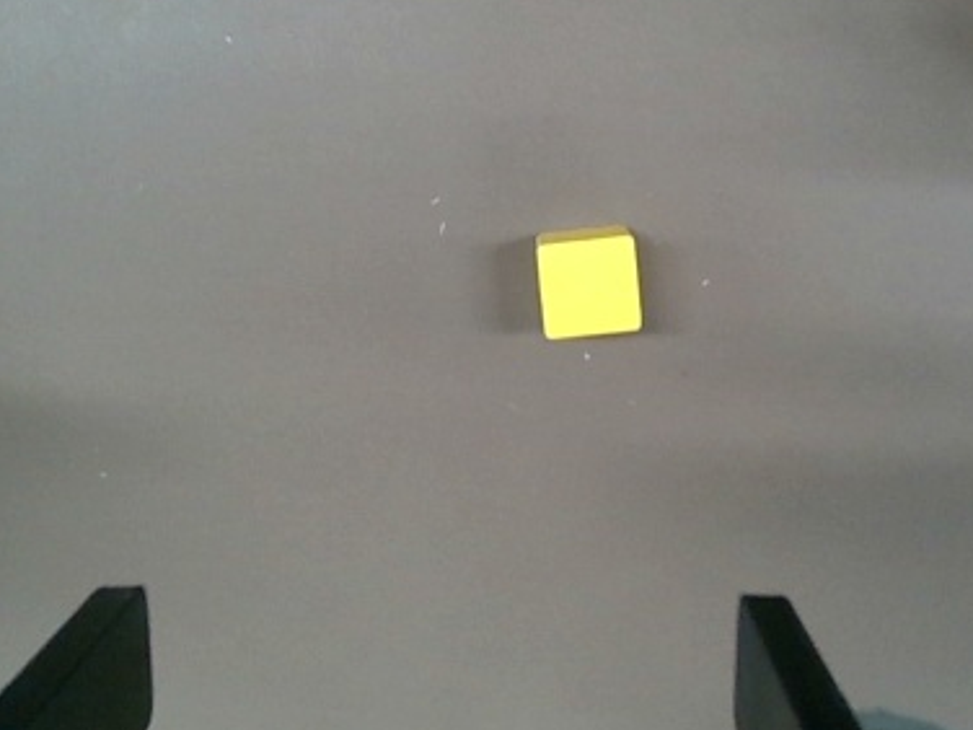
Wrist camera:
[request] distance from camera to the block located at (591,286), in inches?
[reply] 20.0
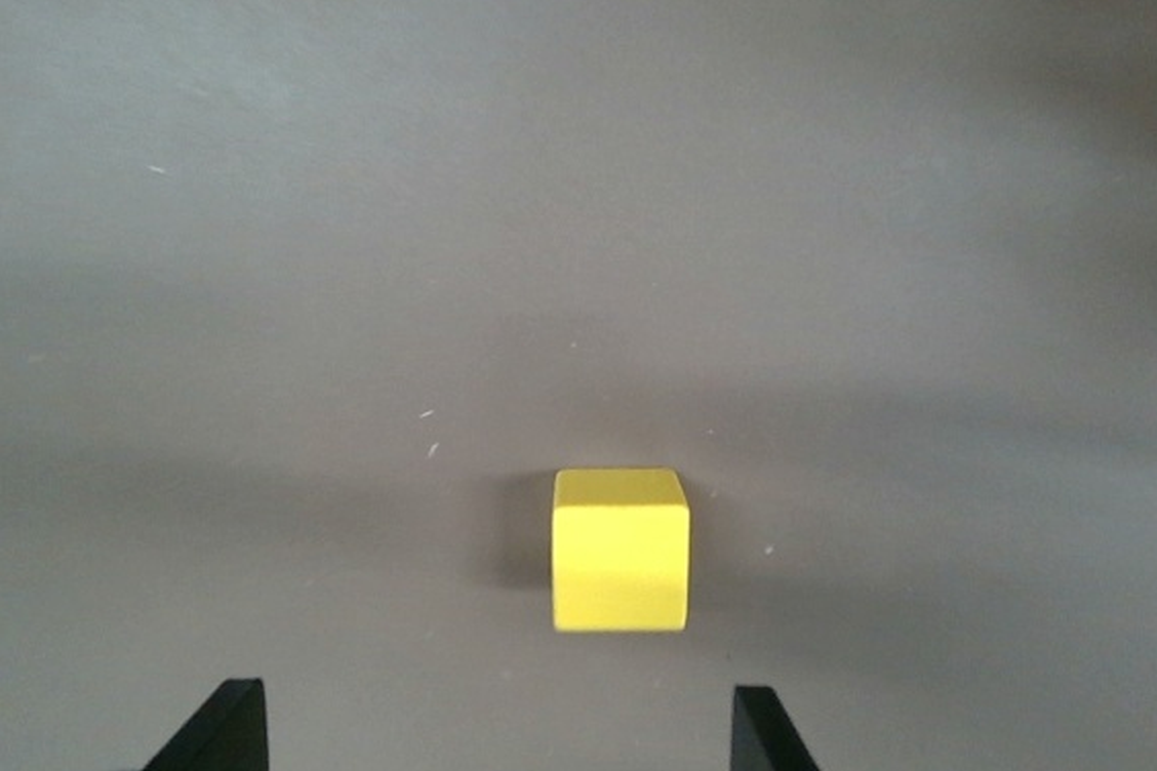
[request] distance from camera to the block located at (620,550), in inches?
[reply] 11.3
